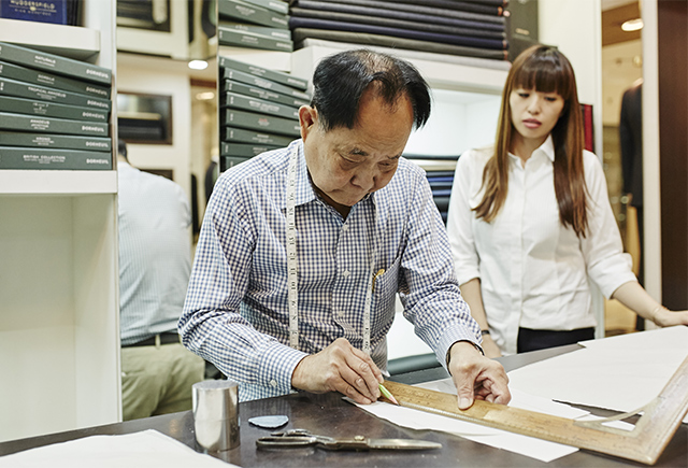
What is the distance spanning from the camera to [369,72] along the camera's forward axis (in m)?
1.26

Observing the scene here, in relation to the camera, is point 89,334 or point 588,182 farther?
point 588,182

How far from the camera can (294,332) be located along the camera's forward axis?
1502 mm

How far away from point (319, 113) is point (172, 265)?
1203 mm

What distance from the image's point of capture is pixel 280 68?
92.5 inches

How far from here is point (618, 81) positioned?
6777 millimetres

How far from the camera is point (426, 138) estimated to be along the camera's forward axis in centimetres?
289

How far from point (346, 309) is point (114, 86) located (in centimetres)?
96

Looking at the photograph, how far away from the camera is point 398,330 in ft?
9.27

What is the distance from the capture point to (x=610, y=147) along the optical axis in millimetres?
7082

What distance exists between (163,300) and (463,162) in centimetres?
123

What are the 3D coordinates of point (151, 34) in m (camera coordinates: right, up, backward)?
(-0.70, 0.72, -2.30)

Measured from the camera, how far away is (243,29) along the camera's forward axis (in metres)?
2.25

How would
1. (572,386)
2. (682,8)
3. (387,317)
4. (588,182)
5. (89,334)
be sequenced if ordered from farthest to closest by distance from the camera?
(682,8), (588,182), (89,334), (387,317), (572,386)

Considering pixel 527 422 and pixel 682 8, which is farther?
pixel 682 8

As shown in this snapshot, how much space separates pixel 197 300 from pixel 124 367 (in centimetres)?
96

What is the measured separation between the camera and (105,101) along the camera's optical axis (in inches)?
73.1

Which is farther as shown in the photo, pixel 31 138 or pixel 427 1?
pixel 427 1

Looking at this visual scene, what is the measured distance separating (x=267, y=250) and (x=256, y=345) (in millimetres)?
244

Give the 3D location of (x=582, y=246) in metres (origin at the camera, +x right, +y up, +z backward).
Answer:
(0.89, -0.05, -2.38)

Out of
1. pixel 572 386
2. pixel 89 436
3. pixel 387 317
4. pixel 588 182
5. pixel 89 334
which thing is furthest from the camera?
pixel 588 182

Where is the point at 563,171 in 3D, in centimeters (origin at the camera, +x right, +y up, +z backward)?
(81, 23, -236)

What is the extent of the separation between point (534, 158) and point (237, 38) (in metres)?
1.17
